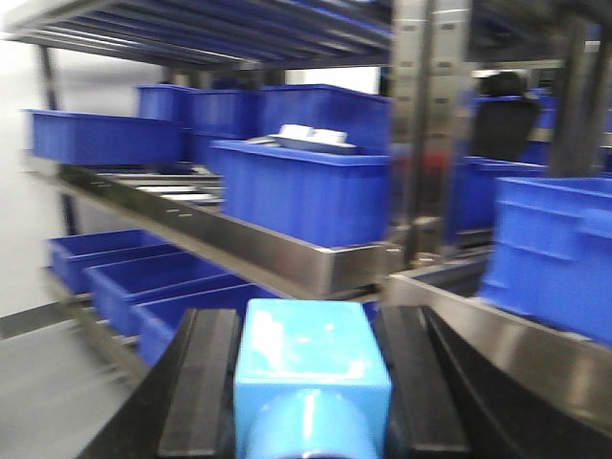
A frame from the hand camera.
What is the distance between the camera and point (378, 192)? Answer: 0.805 m.
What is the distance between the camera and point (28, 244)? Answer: 2.079 m.
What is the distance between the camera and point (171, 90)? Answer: 1.818 m.
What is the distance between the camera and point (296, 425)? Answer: 0.082 m.
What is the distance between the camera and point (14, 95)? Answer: 1.929 m.
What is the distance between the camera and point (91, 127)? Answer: 1.554 m.
